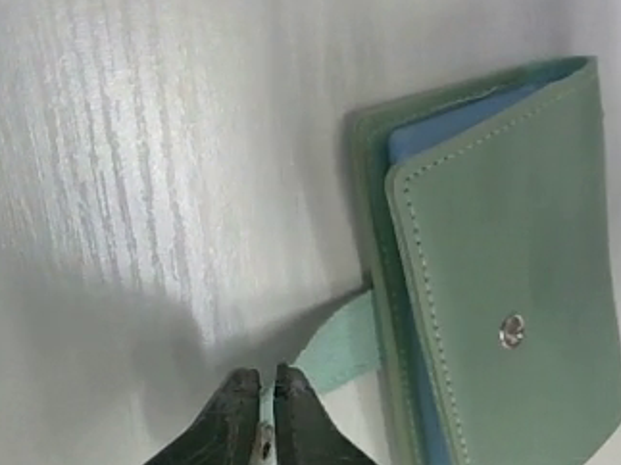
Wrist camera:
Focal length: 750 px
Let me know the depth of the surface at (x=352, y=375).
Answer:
18.4 centimetres
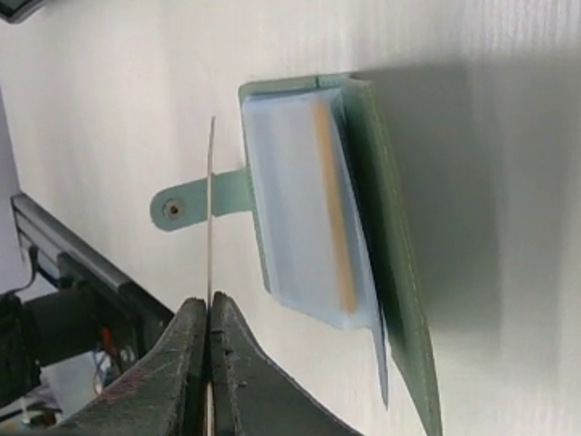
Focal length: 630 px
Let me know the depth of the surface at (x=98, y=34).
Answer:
42.5 centimetres
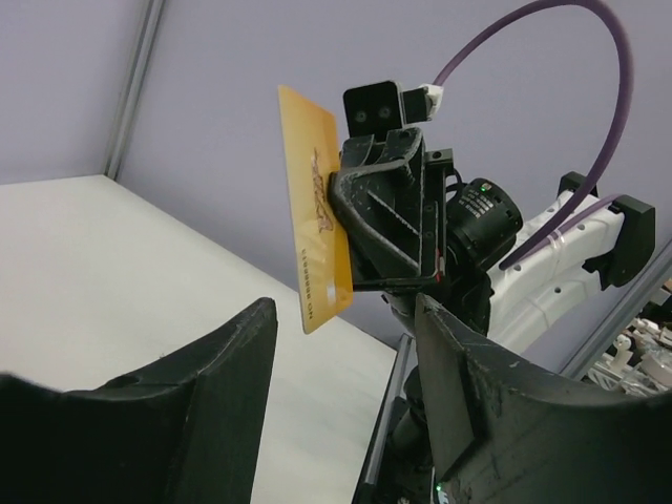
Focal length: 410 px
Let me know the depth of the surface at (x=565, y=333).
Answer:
76.1 centimetres
